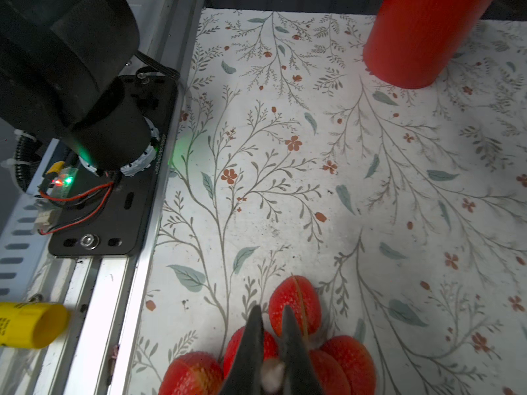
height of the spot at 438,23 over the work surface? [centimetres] 7.1 cm
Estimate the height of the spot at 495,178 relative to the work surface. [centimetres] 0.0 cm
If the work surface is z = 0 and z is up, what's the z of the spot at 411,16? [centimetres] 7.0 cm
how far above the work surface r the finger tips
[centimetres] 8.8 cm
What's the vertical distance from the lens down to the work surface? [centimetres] 19.5 cm
